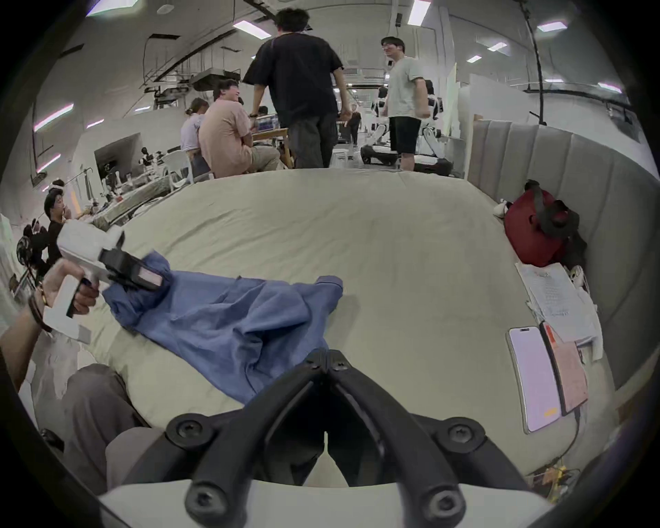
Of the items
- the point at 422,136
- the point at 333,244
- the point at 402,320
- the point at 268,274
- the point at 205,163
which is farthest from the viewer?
the point at 422,136

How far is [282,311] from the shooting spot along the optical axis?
0.203 m

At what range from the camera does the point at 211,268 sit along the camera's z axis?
339 millimetres

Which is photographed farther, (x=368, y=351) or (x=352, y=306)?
(x=352, y=306)

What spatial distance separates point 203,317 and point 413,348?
26.8cm

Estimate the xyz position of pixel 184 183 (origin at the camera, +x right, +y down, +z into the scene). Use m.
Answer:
(-1.446, -0.806, 1.483)

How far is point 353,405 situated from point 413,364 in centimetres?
16.7

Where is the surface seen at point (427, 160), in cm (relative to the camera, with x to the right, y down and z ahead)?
(137.4, -145.6, 228.5)

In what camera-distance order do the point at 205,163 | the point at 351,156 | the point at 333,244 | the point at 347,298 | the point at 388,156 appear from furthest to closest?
the point at 351,156, the point at 388,156, the point at 205,163, the point at 333,244, the point at 347,298

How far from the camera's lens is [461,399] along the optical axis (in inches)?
5.82

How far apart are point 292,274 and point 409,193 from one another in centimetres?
51.2

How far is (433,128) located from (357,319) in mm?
3049

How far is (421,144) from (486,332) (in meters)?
3.258

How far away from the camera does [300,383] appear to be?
73mm

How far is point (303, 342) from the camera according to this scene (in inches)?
7.58

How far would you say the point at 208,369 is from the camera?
17.9 centimetres

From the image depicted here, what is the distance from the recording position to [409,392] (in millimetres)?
167

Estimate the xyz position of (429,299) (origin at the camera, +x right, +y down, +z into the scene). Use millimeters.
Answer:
(147, 52, 261)

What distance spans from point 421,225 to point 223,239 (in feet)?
1.557

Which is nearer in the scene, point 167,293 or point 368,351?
point 368,351

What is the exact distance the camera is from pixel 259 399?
61 mm

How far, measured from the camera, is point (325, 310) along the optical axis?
226 mm
